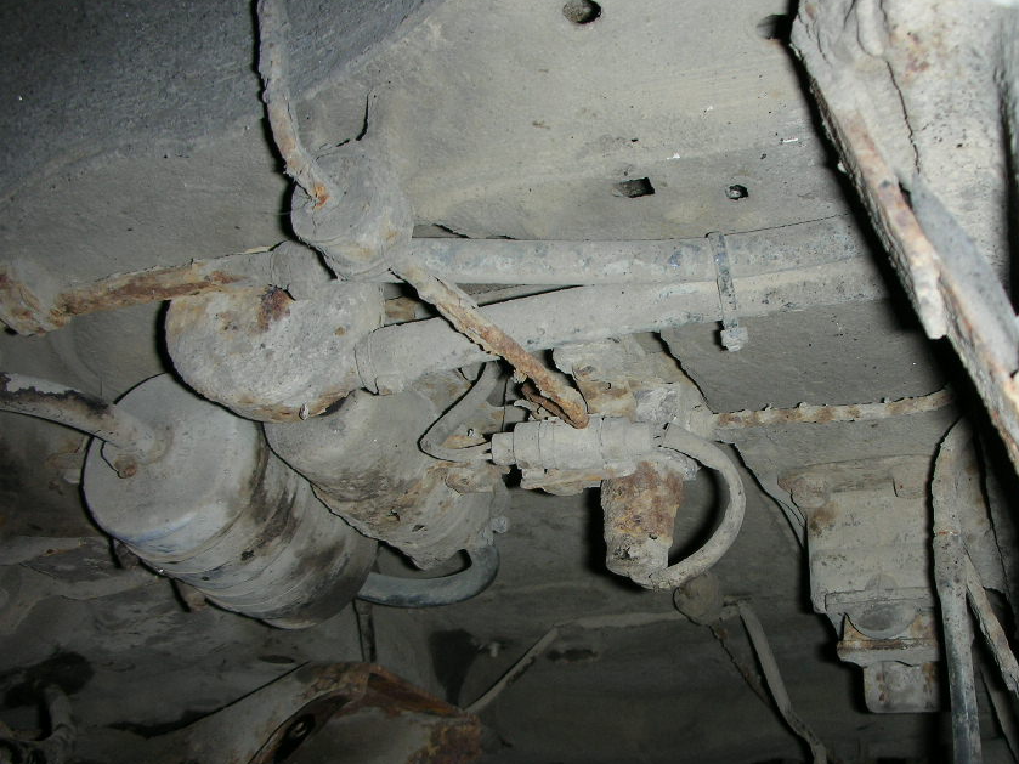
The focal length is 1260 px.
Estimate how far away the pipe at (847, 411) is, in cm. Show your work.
Opposite edges: (716, 424), (950, 400)
Physical size ≈ 10.8 cm
Size in the image = √((950 - 716)² + (424 - 400)²) = 235 px
Distance = focal length · physical size / size in the image = 1260 · 10.8 / 235 = 57.9 cm
